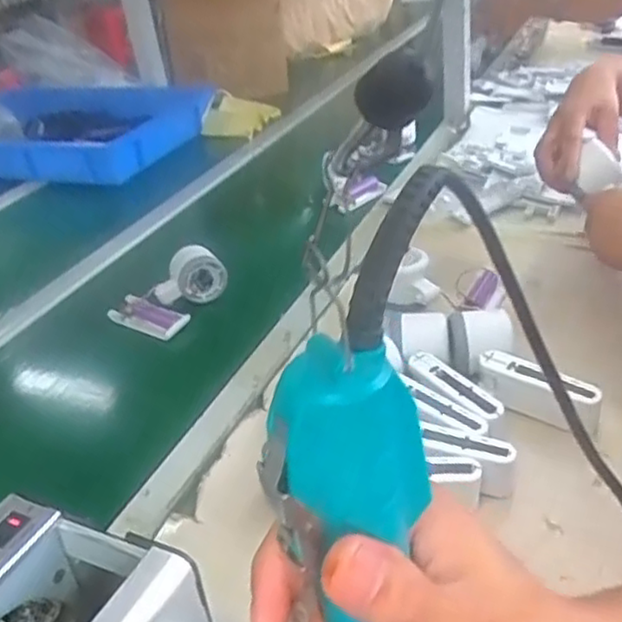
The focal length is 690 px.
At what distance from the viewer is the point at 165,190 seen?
1410 mm

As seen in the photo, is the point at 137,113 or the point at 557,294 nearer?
the point at 557,294

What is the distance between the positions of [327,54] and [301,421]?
2063 millimetres

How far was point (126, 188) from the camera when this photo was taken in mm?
1388

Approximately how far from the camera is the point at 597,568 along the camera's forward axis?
1.524 feet

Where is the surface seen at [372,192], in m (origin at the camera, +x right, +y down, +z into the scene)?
(0.095, -0.181, 1.061)

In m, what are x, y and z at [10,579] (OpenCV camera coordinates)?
(-0.150, 0.135, 0.345)

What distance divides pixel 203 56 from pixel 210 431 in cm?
126.3

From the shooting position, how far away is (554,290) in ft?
2.515

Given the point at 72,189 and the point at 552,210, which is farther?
the point at 72,189

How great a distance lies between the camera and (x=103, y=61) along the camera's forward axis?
1665 mm

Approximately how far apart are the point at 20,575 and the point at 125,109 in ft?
4.742

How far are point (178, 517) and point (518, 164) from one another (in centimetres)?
74.2

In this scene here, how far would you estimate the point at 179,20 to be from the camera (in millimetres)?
1592

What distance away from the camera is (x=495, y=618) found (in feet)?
0.761

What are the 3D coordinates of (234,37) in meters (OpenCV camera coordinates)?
(-0.178, -0.636, 1.619)

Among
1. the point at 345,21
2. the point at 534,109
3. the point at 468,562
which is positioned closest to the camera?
the point at 468,562

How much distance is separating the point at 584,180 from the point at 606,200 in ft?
0.133

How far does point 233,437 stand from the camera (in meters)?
0.610

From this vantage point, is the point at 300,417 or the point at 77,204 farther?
the point at 77,204

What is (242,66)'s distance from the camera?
5.543 feet

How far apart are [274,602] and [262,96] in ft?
5.689

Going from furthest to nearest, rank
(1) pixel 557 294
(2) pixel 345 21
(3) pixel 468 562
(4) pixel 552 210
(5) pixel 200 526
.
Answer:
1. (2) pixel 345 21
2. (4) pixel 552 210
3. (1) pixel 557 294
4. (5) pixel 200 526
5. (3) pixel 468 562
